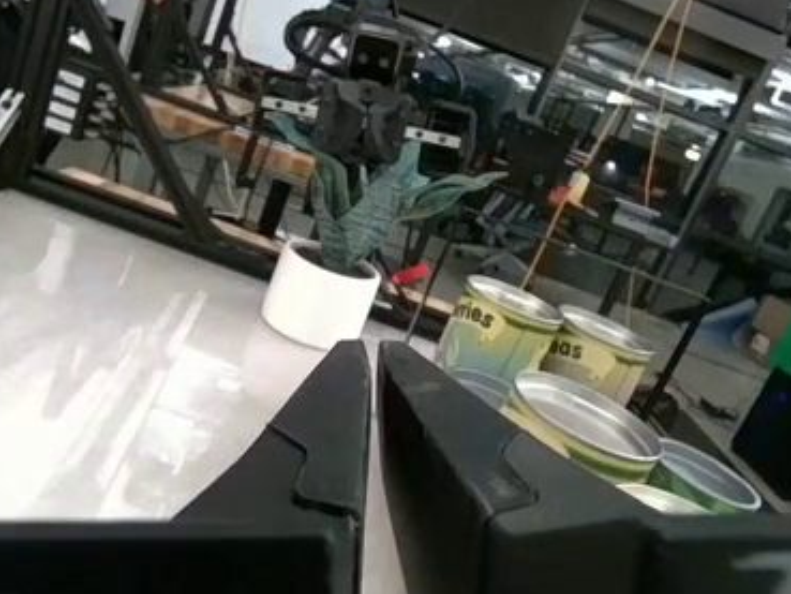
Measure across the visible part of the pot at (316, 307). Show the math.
True size ~ 9.4 cm
Edges: (273, 278), (367, 316)
Apparent size = sqrt((367 - 273)**2 + (316 - 278)**2) = 101 px
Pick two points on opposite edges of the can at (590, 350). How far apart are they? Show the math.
True size ~ 5.6 cm
Edges: (557, 335), (641, 374)
Apparent size = sqrt((641 - 557)**2 + (374 - 335)**2) = 93 px
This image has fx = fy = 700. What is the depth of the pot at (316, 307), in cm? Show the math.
Distance = focal length * true size / apparent size = 700 * 9.4 / 101 = 65.1 cm
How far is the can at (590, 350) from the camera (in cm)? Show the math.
Distance = focal length * true size / apparent size = 700 * 5.6 / 93 = 42.2 cm
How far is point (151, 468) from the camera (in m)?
0.40
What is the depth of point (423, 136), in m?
0.60
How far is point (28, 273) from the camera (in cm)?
59.6
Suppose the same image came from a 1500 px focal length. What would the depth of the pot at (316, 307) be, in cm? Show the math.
Distance = focal length * true size / apparent size = 1500 * 9.4 / 101 = 139.6 cm
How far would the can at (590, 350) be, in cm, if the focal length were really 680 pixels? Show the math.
Distance = focal length * true size / apparent size = 680 * 5.6 / 93 = 40.9 cm
